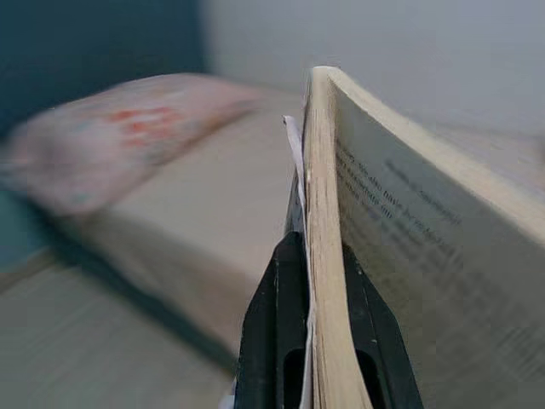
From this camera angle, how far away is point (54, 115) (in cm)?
83.9

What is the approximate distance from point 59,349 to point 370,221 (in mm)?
1110

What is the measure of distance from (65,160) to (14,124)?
0.867ft

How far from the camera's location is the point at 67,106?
2.782ft

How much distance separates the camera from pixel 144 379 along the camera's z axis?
2.847 ft

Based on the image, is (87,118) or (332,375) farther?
(87,118)

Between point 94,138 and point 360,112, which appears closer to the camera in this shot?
point 360,112

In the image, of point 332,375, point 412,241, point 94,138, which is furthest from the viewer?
point 94,138

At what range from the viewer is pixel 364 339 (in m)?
0.07

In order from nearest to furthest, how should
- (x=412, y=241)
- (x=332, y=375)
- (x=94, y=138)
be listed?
(x=332, y=375) → (x=412, y=241) → (x=94, y=138)

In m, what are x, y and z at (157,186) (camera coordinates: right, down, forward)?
(-0.269, -0.032, 0.812)

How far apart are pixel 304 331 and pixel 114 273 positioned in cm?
94.9

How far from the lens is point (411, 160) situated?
0.284ft

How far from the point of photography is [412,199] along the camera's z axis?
9.0 cm

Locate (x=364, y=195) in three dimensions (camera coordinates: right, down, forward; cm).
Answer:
(2.8, -0.1, 10.5)

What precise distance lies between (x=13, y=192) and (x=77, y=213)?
1.528 feet

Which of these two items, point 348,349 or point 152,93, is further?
point 152,93

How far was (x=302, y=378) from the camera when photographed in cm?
6.4

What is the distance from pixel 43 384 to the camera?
870 mm

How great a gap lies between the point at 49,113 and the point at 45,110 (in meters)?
0.14

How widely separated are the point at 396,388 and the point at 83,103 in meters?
0.97

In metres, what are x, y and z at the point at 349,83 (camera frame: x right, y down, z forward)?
(0.024, -0.036, 0.108)

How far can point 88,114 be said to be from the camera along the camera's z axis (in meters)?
0.82
